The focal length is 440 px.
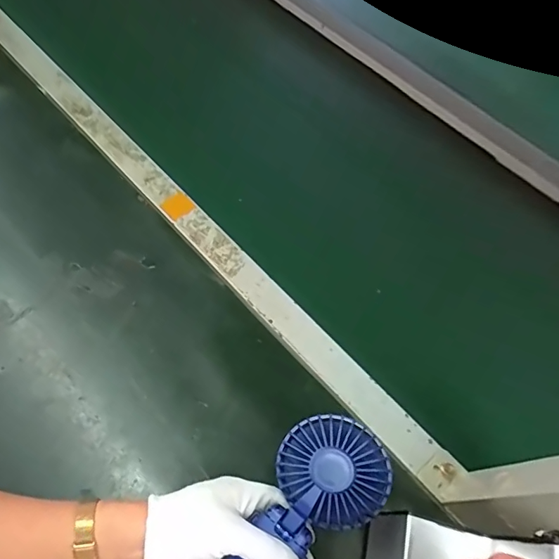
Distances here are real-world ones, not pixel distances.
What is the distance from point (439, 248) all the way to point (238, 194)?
0.991ft

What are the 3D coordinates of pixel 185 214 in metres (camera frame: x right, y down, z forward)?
(-0.113, -0.072, 0.511)

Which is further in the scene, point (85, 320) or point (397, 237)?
point (397, 237)

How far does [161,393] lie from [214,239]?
0.616 feet

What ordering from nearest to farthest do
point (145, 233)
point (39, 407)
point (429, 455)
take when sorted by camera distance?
point (39, 407) < point (429, 455) < point (145, 233)

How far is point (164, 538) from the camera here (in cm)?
29.3

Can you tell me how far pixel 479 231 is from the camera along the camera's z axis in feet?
2.261

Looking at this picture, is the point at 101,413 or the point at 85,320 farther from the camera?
the point at 85,320

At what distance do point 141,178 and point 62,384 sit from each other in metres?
0.268

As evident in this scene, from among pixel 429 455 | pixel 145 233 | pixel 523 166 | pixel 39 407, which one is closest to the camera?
pixel 39 407

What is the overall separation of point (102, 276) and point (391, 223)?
43.7 cm

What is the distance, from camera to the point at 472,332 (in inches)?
26.87

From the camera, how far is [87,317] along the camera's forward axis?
17.13 inches

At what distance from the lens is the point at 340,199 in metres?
0.694

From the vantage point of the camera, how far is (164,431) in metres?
0.392

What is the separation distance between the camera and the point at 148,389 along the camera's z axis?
16.19 inches

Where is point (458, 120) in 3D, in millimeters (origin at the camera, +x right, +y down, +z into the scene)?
(230, -207, 689)

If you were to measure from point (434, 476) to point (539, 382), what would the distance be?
0.294m

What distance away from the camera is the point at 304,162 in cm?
66.3

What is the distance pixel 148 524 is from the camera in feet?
0.965

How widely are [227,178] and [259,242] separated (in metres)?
0.105

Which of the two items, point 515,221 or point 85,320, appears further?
point 515,221

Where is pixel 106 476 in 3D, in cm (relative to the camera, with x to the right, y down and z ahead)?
(-15.8, 18.1, 36.0)
